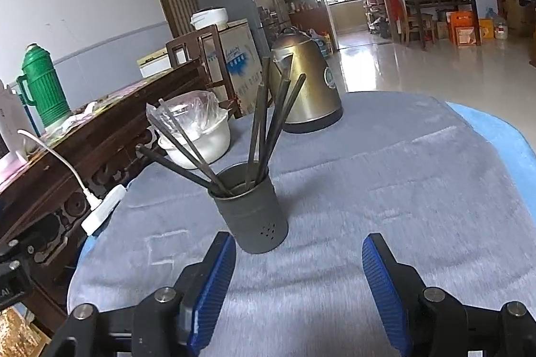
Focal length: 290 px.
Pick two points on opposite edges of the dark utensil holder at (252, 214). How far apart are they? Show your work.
Actual size ≈ 12.2 cm
Opposite edges: (229, 167), (274, 248)
Size in pixels = √((274 - 229)² + (248 - 167)²) = 93 px
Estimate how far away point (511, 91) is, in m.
1.84
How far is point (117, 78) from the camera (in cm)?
174.7
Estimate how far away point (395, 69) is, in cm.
289.2
